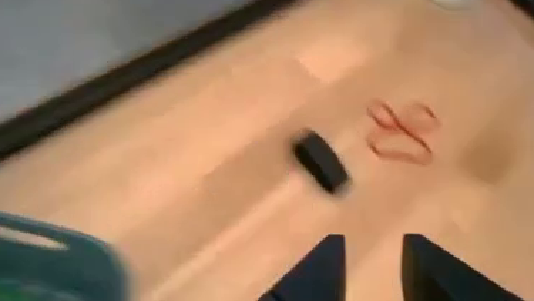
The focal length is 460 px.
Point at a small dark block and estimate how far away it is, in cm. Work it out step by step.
Pixel: (313, 153)
Opposite edges: (298, 136), (343, 186)
Apparent span = sqrt((343 - 298)^2 + (186 - 136)^2) = 67 px
Physical span ≈ 5.7 cm
Distance = focal length * physical span / apparent span = 460 * 5.7 / 67 = 39.1 cm
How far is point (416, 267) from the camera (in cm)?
8.9
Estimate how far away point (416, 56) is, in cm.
52.3
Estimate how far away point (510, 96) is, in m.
0.536
